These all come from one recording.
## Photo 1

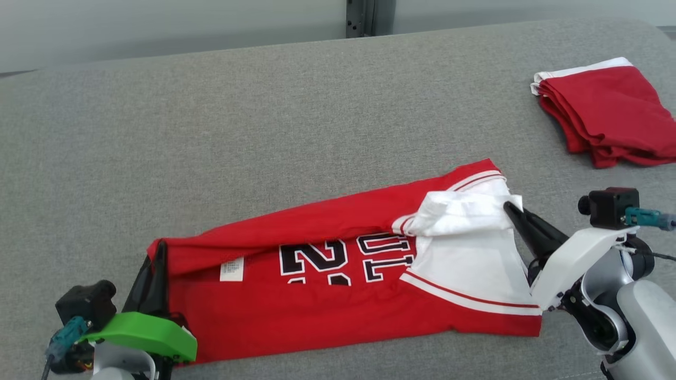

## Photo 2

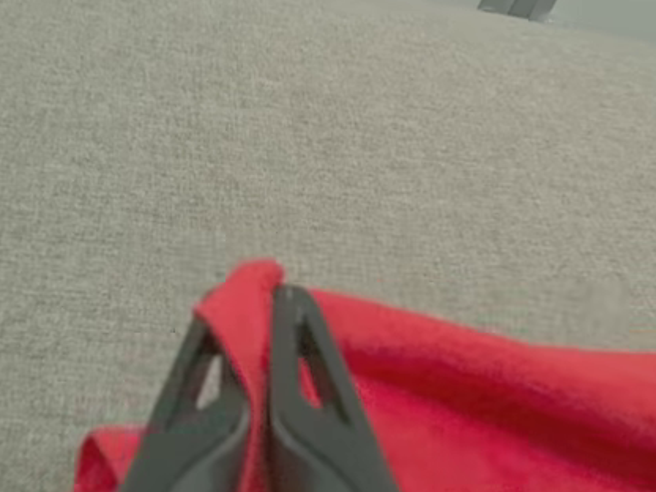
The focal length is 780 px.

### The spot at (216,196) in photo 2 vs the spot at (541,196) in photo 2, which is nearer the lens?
The spot at (216,196) in photo 2

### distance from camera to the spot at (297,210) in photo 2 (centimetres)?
23.3 cm

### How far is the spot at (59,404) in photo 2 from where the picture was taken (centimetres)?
16.5 cm

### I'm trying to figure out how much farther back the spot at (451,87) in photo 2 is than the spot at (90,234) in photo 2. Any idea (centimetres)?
11.4 cm

